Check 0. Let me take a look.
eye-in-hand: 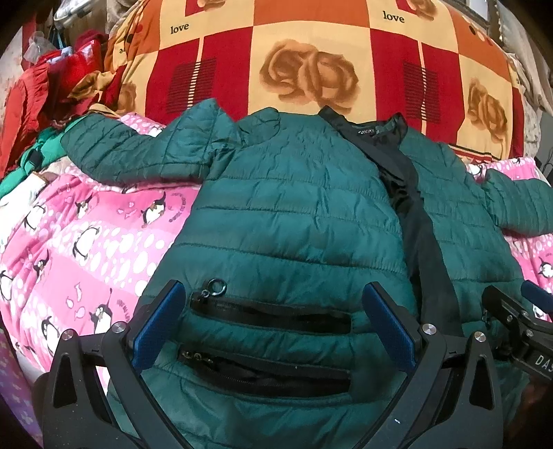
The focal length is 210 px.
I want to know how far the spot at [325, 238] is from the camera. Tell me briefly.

Roughly 0.174m.

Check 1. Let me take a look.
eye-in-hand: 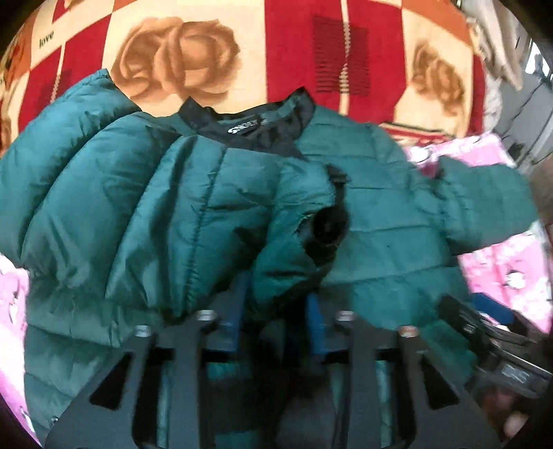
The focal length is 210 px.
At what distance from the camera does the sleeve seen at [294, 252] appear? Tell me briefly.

0.098m.

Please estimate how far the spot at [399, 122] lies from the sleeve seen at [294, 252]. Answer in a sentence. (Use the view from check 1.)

It comes to 0.361m.

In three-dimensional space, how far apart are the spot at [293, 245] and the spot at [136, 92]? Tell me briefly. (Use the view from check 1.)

0.313m

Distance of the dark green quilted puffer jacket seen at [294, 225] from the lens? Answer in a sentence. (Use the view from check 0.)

The camera is 0.182m from the dark green quilted puffer jacket seen at [294, 225].

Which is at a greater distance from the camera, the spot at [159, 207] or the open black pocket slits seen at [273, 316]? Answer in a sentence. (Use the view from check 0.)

It's the spot at [159, 207].

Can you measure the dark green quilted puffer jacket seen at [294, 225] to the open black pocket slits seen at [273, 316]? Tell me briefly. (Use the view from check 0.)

About 0.080m apart.

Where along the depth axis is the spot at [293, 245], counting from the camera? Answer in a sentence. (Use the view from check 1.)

I'd estimate 0.098m.

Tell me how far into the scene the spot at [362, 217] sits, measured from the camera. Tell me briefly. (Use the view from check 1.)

0.191m, roughly.

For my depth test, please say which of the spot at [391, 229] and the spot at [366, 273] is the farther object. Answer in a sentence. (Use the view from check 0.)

The farther one is the spot at [391, 229].

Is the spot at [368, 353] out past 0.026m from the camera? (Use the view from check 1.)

Yes

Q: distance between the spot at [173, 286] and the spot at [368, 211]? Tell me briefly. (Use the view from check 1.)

Looks like 0.180m.

